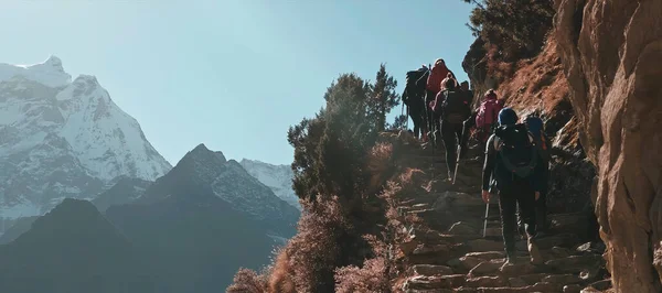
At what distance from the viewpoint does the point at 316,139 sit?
1438 cm

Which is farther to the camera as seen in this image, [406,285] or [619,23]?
[406,285]

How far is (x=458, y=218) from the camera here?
8523 millimetres

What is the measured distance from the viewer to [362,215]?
1075 cm

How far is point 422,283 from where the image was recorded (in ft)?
21.2

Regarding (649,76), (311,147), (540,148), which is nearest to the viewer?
(649,76)

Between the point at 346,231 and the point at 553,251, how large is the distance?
14.3ft

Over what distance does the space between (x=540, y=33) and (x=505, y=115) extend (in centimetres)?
895

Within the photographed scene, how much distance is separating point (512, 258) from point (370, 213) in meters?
4.86

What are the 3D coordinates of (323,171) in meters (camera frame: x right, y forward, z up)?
(-0.15, 11.80, -0.54)

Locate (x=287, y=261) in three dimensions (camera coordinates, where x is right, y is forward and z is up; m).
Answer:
(-0.96, 12.10, -2.55)

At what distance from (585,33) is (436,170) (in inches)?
280

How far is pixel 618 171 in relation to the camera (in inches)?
136

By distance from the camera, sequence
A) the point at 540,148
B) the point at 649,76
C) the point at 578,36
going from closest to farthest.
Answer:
the point at 649,76, the point at 578,36, the point at 540,148

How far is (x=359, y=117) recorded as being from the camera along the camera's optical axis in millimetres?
13719

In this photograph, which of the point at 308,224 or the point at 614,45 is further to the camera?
the point at 308,224

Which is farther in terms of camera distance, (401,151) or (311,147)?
(311,147)

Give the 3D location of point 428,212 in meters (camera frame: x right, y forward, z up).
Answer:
(1.56, 8.73, -1.05)

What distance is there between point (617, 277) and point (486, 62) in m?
14.2

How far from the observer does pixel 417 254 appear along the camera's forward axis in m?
7.43

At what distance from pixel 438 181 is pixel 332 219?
209cm

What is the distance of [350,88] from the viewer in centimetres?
1471

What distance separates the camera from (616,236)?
3658mm
